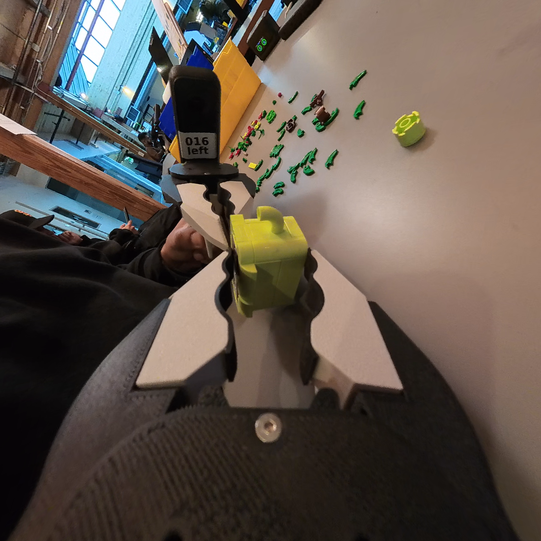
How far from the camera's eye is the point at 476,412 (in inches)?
3.35

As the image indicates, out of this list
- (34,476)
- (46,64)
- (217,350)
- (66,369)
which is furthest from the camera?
(46,64)

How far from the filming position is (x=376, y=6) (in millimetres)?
267

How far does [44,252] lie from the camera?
0.865 feet

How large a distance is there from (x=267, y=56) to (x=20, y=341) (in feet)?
2.65

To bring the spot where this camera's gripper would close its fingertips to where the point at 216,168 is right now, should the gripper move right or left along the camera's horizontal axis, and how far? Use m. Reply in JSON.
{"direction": "left", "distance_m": 0.059}

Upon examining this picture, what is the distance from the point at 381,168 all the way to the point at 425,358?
14.5 cm

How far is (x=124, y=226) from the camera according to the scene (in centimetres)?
129.9

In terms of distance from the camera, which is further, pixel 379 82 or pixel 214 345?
pixel 379 82

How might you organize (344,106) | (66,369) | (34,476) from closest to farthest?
(34,476) → (66,369) → (344,106)

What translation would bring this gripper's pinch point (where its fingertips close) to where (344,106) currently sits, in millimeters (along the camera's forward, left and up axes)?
(84, -77, 157)

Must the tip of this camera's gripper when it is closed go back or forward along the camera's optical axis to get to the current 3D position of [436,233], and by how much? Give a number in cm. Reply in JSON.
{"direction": "back", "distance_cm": 3.2}

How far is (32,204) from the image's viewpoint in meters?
4.01

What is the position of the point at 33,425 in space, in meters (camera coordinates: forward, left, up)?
(0.157, 0.164, -0.107)

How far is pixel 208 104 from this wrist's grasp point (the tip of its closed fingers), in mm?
171

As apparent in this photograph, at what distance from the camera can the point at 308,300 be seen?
0.11 meters

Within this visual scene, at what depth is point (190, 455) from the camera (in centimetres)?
4.6

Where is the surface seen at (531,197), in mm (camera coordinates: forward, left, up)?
(97, -111, 31)

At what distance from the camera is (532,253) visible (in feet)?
0.30

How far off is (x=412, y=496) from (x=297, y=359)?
11.8cm

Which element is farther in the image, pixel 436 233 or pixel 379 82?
pixel 379 82

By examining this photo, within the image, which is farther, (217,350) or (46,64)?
(46,64)

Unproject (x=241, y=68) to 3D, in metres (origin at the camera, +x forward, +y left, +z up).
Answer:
(0.526, 0.068, 0.467)

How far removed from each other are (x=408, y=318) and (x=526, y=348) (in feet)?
0.13

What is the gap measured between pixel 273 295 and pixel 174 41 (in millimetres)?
1622

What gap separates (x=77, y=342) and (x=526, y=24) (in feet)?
1.30

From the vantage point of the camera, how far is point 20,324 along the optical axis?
198 mm
